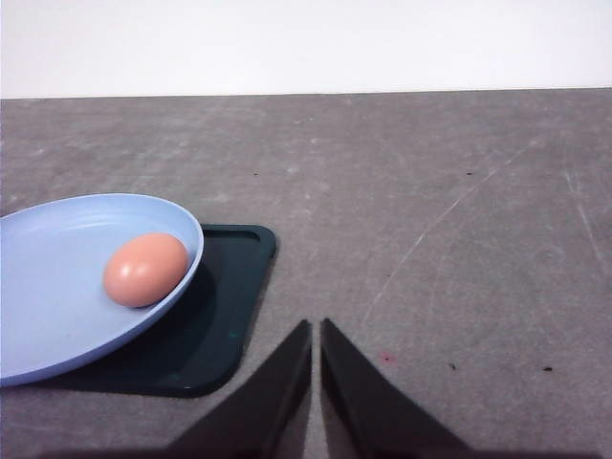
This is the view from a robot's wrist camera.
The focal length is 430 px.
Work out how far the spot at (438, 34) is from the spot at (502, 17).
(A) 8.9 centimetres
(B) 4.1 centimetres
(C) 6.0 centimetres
(A) 8.9 centimetres
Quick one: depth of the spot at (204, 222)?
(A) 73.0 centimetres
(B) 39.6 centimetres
(B) 39.6 centimetres
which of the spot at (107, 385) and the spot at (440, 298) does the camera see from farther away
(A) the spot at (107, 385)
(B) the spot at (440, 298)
(B) the spot at (440, 298)
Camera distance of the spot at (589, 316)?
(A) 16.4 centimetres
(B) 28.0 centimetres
(B) 28.0 centimetres
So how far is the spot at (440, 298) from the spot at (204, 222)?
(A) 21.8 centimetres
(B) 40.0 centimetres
(A) 21.8 centimetres
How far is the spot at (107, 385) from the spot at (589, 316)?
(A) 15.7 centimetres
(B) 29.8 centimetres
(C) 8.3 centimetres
(B) 29.8 centimetres
